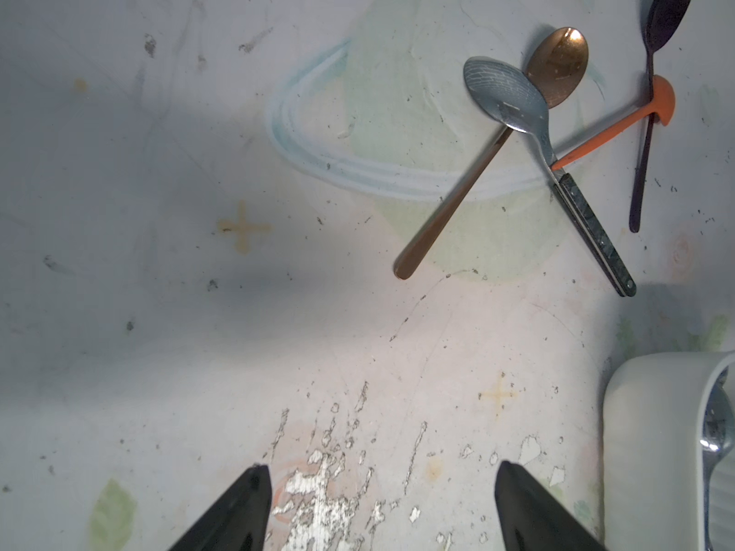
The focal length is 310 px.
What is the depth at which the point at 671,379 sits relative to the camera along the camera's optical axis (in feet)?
0.62

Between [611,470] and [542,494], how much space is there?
0.722ft

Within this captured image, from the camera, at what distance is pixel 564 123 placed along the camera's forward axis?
9.03 inches

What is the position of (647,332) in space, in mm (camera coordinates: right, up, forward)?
(244, -46, 252)

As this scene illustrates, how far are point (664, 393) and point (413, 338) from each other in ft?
0.56

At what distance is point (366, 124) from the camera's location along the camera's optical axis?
0.18 meters

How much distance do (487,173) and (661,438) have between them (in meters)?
0.20

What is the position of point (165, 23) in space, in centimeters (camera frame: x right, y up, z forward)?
(-9.3, 10.9, 15.3)

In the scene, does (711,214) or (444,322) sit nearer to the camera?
(444,322)

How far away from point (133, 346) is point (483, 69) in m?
0.24

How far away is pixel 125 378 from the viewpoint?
142 millimetres

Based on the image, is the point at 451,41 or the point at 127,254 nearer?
the point at 127,254

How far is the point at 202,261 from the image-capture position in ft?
0.50

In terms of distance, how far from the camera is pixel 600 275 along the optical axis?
0.775 feet

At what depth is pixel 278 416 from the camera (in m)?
0.16

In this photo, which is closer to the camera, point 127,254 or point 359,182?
point 127,254

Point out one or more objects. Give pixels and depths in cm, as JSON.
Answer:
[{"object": "purple spoon", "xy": [663, 21], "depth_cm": 25.9}, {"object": "copper spoon", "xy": [558, 63], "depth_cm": 21.0}, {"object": "dark-handled spoon", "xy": [505, 92], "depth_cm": 20.1}, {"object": "orange spoon", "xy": [614, 130], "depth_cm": 22.9}]

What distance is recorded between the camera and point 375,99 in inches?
7.18
